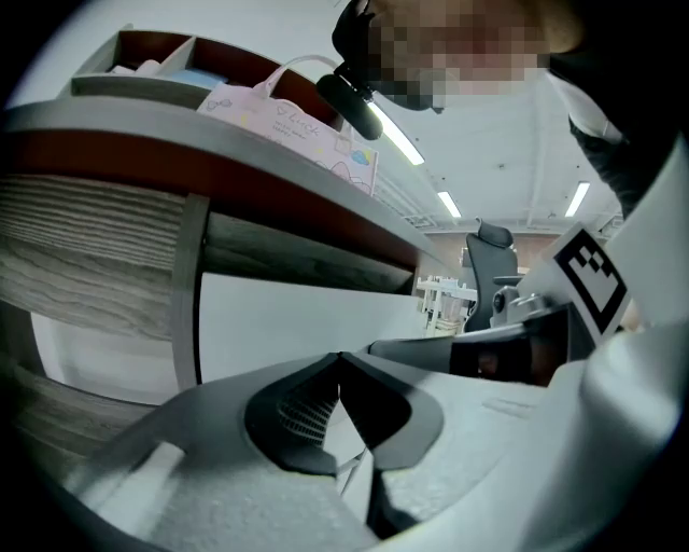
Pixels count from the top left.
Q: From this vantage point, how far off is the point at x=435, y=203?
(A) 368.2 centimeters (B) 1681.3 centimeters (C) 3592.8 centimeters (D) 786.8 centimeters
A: (A)
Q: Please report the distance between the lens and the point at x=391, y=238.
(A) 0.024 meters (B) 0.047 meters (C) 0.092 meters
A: (C)
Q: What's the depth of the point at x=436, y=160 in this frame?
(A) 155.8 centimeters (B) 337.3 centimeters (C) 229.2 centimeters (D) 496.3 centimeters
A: (C)
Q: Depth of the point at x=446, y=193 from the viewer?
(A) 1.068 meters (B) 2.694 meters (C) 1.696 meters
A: (B)
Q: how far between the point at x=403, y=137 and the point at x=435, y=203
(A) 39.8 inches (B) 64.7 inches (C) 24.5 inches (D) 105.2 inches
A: (D)
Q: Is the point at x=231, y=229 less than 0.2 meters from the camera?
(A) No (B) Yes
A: (B)
